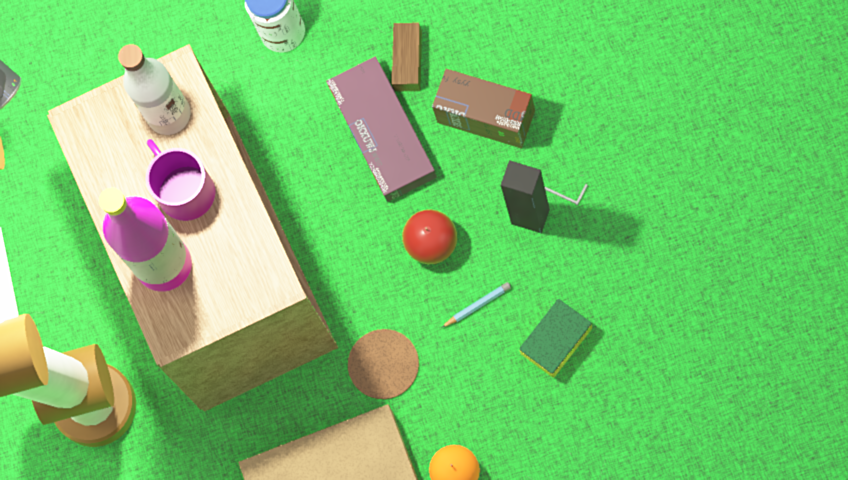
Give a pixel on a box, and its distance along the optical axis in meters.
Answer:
(483, 108), 3.541 meters

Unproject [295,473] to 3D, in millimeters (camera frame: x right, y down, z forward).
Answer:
(-177, 321, 3461)

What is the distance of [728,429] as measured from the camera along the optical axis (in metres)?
3.46

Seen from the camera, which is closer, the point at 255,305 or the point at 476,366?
the point at 255,305

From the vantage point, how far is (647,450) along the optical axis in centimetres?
346.6

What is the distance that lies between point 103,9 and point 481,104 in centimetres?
60.5

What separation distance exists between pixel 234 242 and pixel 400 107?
41.4cm

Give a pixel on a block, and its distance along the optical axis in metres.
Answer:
(406, 57), 3.619 metres

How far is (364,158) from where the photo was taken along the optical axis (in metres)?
3.62

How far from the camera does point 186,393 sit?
11.307 feet

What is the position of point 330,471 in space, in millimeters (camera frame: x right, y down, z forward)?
(-128, 318, 3456)

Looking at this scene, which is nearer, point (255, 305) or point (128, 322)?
point (255, 305)

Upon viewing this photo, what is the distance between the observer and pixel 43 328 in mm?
3607

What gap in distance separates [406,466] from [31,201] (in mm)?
692

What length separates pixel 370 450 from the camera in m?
3.46

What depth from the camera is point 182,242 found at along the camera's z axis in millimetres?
3256

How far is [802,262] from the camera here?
11.522 ft

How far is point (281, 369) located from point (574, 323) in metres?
0.41
